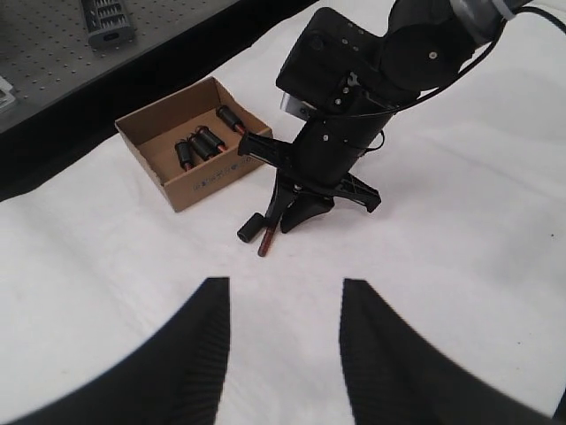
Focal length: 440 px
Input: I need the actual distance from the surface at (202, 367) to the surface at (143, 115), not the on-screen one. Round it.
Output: approx. 21 inches
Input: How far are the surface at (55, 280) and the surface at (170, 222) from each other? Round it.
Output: approx. 5 inches
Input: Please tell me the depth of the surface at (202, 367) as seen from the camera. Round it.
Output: approx. 3 inches
